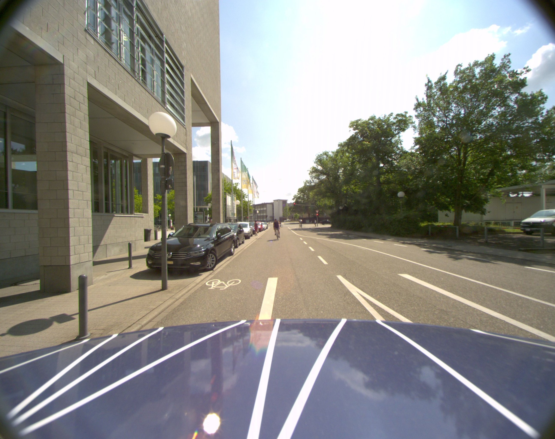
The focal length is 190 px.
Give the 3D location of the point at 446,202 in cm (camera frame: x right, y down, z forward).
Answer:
(1669, -187, 1939)

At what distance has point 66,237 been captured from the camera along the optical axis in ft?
13.4

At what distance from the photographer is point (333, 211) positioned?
3716 cm

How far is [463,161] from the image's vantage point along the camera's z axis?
1502 cm

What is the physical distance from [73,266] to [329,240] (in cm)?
1426

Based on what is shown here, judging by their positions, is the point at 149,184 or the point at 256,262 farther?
the point at 149,184

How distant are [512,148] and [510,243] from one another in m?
7.36

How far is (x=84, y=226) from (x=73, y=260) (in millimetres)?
766

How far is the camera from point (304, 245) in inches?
507

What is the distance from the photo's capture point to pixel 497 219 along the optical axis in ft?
82.3

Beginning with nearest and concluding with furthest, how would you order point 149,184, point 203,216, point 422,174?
point 149,184, point 422,174, point 203,216

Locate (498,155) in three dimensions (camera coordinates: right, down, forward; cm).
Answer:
(1426, -432, 1266)

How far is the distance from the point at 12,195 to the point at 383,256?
13142mm

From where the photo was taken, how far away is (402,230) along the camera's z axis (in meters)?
16.3

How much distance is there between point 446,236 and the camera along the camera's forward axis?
15687 millimetres

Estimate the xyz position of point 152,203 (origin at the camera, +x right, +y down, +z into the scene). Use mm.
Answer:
(-9943, -1455, 15354)

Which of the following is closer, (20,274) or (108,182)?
(20,274)

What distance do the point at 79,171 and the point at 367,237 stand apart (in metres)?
18.6

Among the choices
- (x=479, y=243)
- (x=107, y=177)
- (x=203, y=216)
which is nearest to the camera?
(x=107, y=177)

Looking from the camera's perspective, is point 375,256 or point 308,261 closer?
point 308,261

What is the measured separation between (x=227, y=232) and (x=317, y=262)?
4.07 m

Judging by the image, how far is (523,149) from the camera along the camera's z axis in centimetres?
1254

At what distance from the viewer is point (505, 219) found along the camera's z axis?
25.1 meters
